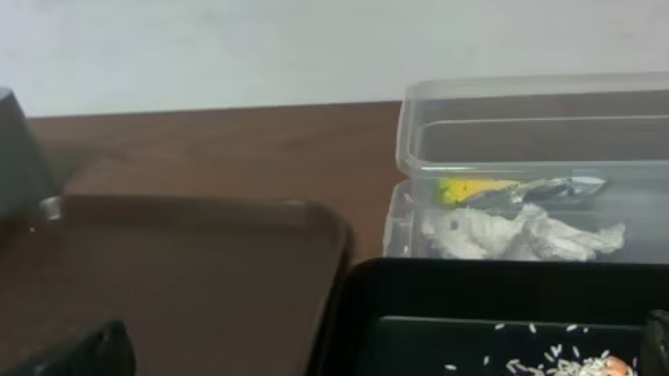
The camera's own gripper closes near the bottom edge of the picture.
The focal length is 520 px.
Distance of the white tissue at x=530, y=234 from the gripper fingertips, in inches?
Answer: 9.3 inches
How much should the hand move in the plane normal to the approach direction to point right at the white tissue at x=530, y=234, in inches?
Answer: right: 3.7 inches; down: 3.6 inches
